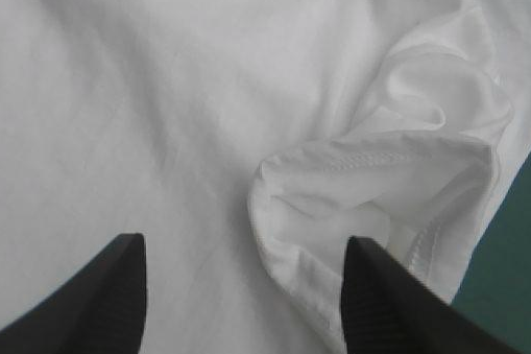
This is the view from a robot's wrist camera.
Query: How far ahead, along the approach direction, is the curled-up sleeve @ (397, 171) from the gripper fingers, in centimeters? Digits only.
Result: 10
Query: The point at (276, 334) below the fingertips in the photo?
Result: yes
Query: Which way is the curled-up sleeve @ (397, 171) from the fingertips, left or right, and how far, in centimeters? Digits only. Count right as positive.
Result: 7
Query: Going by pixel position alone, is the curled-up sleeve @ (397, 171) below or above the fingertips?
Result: above
